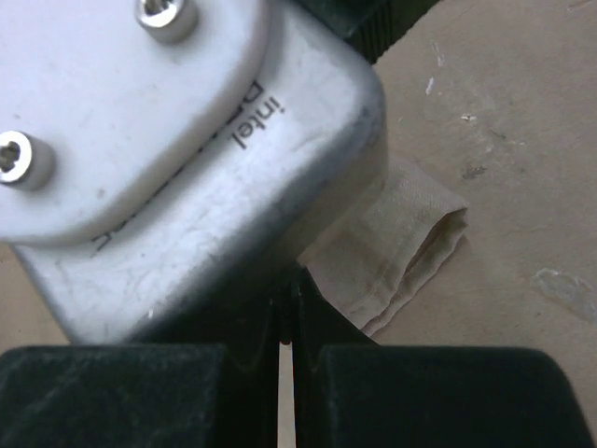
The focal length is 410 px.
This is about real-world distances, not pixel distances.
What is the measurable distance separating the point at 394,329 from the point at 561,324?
66 mm

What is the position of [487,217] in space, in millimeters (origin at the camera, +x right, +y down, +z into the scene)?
(85, -3, 183)

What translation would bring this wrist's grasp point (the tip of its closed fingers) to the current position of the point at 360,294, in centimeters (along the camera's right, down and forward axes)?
(3.4, 1.6, 4.5)

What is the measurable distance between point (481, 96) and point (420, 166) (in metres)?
0.044

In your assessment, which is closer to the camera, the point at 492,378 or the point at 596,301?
the point at 492,378

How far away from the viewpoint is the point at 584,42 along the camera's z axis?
185 millimetres

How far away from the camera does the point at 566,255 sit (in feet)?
0.548

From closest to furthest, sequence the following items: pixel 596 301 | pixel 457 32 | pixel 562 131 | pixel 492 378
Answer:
pixel 492 378, pixel 596 301, pixel 562 131, pixel 457 32

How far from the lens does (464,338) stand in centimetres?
17.4

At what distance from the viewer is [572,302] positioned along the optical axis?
0.532 feet

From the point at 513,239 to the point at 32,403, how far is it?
0.608ft

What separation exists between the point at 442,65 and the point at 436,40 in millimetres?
16

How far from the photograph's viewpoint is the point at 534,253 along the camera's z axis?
172mm

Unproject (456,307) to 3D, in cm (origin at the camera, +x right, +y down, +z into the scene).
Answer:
(6.9, 3.7, 17.8)

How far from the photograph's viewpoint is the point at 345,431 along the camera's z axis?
3.1 centimetres

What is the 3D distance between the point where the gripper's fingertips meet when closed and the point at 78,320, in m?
0.096

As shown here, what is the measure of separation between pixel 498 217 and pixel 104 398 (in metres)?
0.183

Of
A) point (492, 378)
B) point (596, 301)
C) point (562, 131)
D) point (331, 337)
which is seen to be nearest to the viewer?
point (492, 378)

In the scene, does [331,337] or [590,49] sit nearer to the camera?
[331,337]

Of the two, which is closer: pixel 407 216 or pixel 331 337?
pixel 331 337

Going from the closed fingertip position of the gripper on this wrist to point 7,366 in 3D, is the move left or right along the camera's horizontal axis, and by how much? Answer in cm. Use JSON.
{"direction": "left", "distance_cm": 2.0}

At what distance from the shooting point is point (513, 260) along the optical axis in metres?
0.174

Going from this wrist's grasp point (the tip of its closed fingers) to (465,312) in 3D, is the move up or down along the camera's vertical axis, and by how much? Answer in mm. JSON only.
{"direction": "down", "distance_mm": 21}

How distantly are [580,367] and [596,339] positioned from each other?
0.012 metres

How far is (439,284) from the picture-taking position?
0.183m

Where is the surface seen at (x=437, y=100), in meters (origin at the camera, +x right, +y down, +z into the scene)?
(0.070, -0.062, 0.206)

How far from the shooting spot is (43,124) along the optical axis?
2.16 inches
